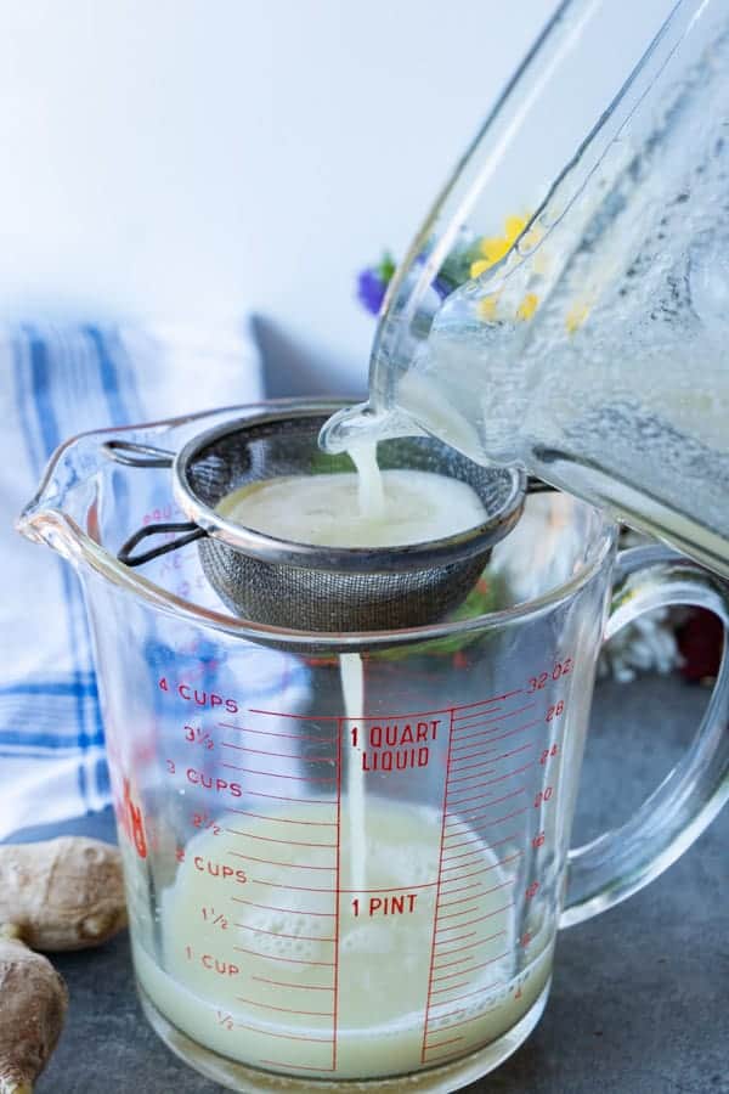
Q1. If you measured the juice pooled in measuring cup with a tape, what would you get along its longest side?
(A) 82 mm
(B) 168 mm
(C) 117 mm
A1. (C) 117 mm

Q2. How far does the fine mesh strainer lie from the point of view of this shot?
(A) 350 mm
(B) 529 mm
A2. (B) 529 mm

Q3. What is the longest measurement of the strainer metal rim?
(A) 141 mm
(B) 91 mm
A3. (B) 91 mm

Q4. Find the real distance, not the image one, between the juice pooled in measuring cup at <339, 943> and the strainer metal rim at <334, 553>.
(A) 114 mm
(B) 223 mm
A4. (A) 114 mm

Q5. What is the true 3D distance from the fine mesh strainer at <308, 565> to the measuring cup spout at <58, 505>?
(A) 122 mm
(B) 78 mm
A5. (B) 78 mm

